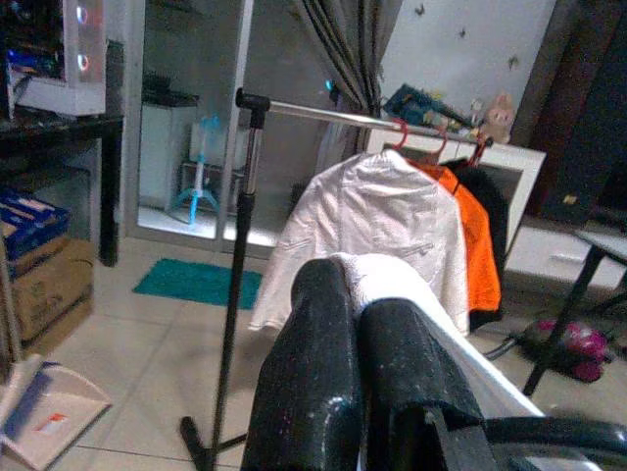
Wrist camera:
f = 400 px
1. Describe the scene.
This is an indoor room with a tiled floor, where jackets hang on a metal rack in front of a white cabinet. A teal mat lies by a glass sliding door, with cardboard boxes and a dustpan on the left. A black gripper reaches in from the bottom of the view.
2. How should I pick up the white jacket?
Lift it off by its hanger.
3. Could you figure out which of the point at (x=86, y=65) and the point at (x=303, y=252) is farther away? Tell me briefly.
The more distant is the point at (x=86, y=65).
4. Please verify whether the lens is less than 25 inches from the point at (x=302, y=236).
no
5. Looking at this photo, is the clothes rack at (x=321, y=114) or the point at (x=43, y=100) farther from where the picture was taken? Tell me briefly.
The point at (x=43, y=100) is further away.
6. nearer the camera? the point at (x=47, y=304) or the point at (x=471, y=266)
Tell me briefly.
The point at (x=471, y=266), I think.
